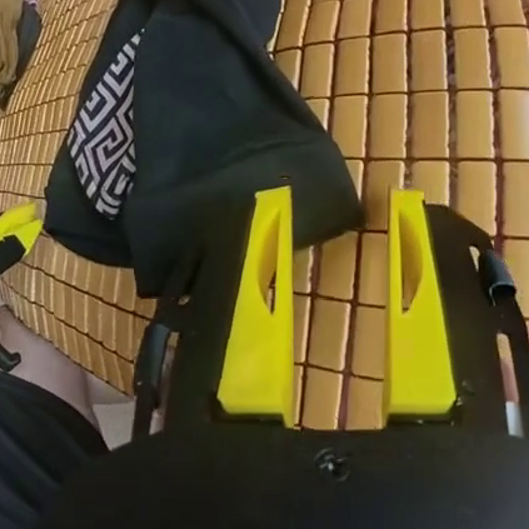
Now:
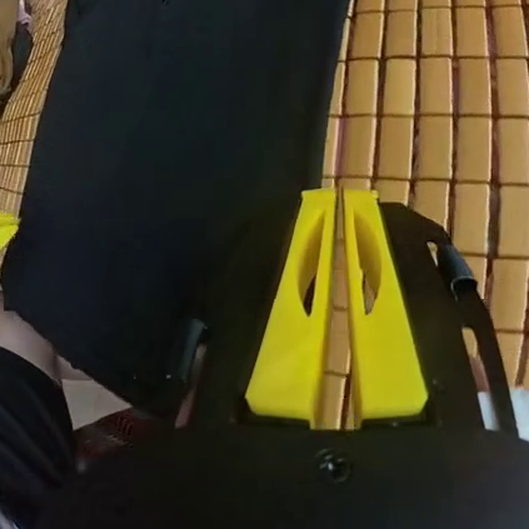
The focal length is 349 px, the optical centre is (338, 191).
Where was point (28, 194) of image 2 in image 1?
[44, 194]
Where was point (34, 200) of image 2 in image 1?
[55, 208]
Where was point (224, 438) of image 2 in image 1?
on the gripper
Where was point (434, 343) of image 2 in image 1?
on the gripper
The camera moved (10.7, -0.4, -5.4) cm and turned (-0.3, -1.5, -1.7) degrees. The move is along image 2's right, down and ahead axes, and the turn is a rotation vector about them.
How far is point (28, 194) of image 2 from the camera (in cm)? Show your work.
Match in image 1: (44, 194)
Lens distortion: too large to triangulate
Estimated depth ≈ 34.2 cm
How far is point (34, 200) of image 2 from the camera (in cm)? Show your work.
Match in image 1: (55, 208)
Lens distortion: too large to triangulate
Estimated depth ≈ 33.3 cm
